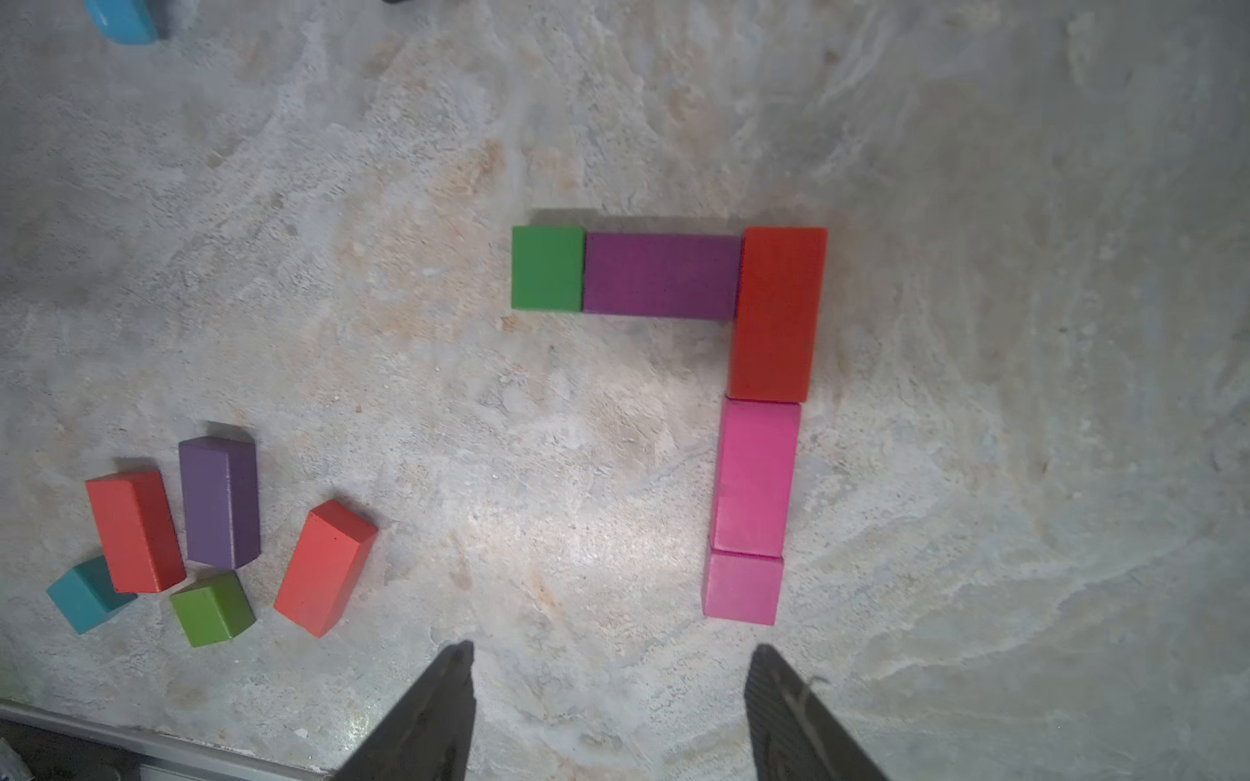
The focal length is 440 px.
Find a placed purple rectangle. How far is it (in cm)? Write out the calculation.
Pixel: (653, 274)
Edges: (584, 273), (738, 278)
Span in the image = √((738 - 584)² + (278 - 273)²) = 154 px
Actual span ≈ 6.0 cm
Distance = focal length × actual span / span in the image = 440 × 6.0 / 154 = 17.1 cm
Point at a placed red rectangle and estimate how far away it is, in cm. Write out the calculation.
Pixel: (783, 253)
Edges: (737, 308), (816, 318)
Span in the image = √((816 - 737)² + (318 - 308)²) = 80 px
Actual span ≈ 3.0 cm
Distance = focal length × actual span / span in the image = 440 × 3.0 / 80 = 16.5 cm
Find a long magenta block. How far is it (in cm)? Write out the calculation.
Pixel: (757, 424)
Edges: (747, 553), (762, 402)
Span in the image = √((762 - 747)² + (553 - 402)²) = 152 px
Actual span ≈ 6.0 cm
Distance = focal length × actual span / span in the image = 440 × 6.0 / 152 = 17.4 cm
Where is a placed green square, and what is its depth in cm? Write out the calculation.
Pixel: (549, 248)
Edges: (512, 267), (583, 269)
Span in the image = √((583 - 512)² + (269 - 267)²) = 71 px
Actual span ≈ 2.9 cm
Distance = focal length × actual span / span in the image = 440 × 2.9 / 71 = 18.0 cm
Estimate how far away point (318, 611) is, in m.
0.23
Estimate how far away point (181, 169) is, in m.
0.21
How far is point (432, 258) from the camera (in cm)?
20.1
